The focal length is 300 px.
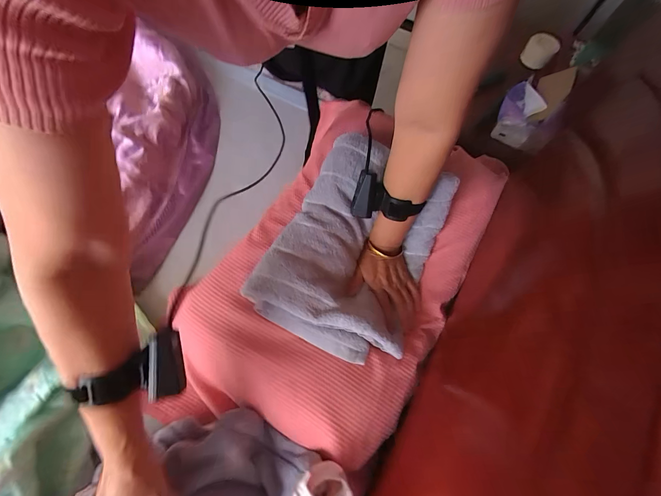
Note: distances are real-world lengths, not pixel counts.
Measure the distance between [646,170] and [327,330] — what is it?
38.2 centimetres

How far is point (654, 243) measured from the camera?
0.21 m

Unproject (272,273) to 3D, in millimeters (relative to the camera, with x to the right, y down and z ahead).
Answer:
(-83, 36, 424)

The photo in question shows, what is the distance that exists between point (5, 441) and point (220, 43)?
53.8 cm

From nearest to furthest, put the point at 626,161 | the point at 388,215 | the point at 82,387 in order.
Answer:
the point at 82,387, the point at 626,161, the point at 388,215

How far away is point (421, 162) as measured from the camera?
14.65 inches

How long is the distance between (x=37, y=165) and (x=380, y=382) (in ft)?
1.38

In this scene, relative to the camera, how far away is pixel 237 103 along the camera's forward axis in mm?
748

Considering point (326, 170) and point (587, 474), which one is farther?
point (326, 170)

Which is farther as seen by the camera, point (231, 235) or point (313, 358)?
point (231, 235)

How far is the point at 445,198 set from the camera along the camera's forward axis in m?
0.47

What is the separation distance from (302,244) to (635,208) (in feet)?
1.20

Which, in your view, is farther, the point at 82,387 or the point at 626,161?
the point at 626,161

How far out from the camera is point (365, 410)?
1.305 feet

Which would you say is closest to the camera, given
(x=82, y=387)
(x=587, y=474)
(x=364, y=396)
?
(x=587, y=474)

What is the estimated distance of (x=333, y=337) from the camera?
0.43 meters

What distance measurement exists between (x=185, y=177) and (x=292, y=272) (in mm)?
372

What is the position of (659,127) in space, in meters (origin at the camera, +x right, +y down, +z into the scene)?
(0.319, -0.116, 0.287)

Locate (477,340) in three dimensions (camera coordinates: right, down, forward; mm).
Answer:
(237, 150, 478)

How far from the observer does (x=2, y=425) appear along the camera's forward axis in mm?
385

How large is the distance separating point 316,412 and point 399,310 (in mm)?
193

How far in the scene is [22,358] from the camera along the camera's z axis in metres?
0.45

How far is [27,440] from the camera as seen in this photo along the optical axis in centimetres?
37.8
